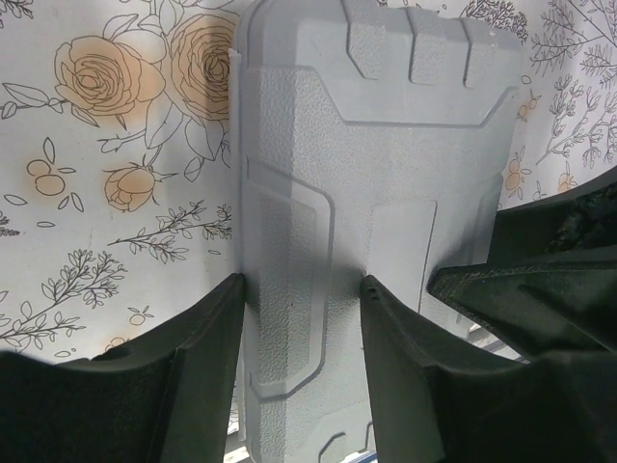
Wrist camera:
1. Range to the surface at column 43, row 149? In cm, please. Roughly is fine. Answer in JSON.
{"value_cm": 13}
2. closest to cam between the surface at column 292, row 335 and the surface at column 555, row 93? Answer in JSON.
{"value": "surface at column 292, row 335"}
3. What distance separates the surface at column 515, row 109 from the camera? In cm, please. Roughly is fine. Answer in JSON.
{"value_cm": 16}
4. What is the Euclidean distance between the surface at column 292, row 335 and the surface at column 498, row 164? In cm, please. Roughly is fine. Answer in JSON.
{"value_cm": 11}
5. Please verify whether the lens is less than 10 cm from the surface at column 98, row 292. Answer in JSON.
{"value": false}
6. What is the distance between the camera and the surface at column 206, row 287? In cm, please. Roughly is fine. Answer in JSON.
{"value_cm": 17}
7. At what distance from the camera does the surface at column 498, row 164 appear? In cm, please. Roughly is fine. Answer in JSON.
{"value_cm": 16}
